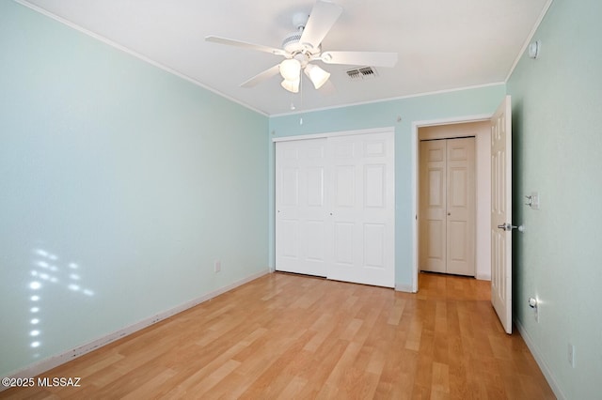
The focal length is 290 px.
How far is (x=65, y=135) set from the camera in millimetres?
2141

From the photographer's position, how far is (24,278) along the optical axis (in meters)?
1.93

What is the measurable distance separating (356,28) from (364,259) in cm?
283

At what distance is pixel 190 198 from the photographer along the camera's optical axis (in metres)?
3.19

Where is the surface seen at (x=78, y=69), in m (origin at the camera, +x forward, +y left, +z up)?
(2.21, 1.69, 1.00)

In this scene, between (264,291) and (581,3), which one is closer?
(581,3)

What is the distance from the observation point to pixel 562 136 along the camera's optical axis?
1.72m

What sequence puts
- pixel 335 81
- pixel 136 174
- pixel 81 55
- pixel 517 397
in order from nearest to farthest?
pixel 517 397
pixel 81 55
pixel 136 174
pixel 335 81

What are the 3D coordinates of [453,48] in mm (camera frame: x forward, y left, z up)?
(2479, -1304, 1296)

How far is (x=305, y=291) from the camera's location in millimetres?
3705

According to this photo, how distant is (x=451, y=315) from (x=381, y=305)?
70 cm

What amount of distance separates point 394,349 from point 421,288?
5.85 ft

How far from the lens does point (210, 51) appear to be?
2547mm

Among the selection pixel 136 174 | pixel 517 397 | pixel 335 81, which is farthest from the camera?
pixel 335 81

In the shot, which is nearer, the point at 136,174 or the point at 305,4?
the point at 305,4

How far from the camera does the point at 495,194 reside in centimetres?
291

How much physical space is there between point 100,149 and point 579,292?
3303mm

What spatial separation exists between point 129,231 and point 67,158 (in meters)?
0.75

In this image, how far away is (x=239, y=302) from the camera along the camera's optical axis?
10.9 ft

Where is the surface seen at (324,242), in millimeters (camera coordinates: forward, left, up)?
(4312, -342, -635)

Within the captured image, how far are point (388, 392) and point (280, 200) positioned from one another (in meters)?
3.21

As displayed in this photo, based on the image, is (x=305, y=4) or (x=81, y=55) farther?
(x=81, y=55)

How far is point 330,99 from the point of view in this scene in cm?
381
